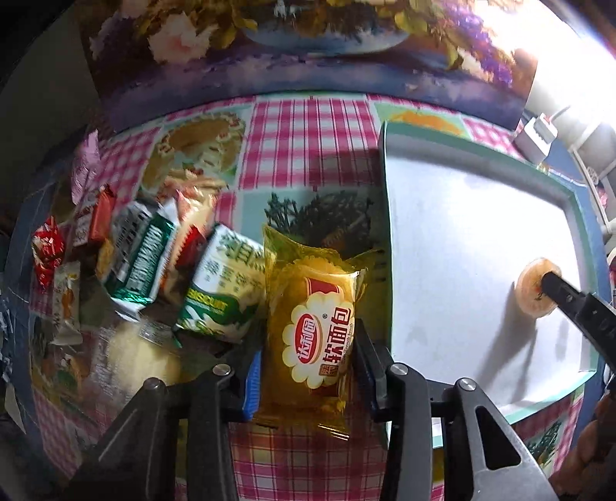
please estimate depth for the point at (x=287, y=392)
roughly 0.090 m
Work out how far the green biscuit pack at (x=227, y=293) is from the camera's viewpoint.
roughly 0.124 m
Can you tell me whether the orange bread packet at (x=314, y=324) or the checked tablecloth at (x=308, y=127) is closer to the camera?
the orange bread packet
Can you see whether the point at (x=148, y=372) or the point at (x=356, y=103) is farther from the camera?
the point at (x=356, y=103)
is the point at (x=487, y=393) behind the point at (x=315, y=123) depth-wise
no
distance from the green biscuit pack at (x=227, y=293) to the orange bread packet at (x=314, y=324)?
roughly 0.055 m
Determine whether the point at (x=447, y=279) is positioned at a distance of less than 0.23 m from the camera.
yes
